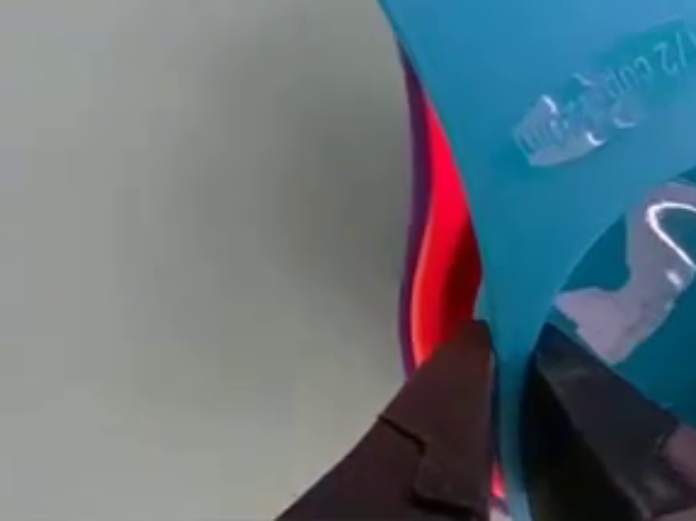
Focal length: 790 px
The range from the camera to the surface at (x=76, y=195) is 19.1 cm.
The camera sees the surface at (x=214, y=86) at a depth of 18.7 cm.
The photo places the surface at (x=321, y=3) at a depth of 18.4 cm.
A string stretched from the surface at (x=321, y=3) to the surface at (x=437, y=459) would measure 14.0 cm.
From the viewpoint of this photo, the surface at (x=122, y=6) is 18.6 cm away.
Between the surface at (x=81, y=418) and the surface at (x=214, y=86), the distance is 8.5 cm.
As far as I can tell, the surface at (x=81, y=418) is 19.8 cm from the camera.
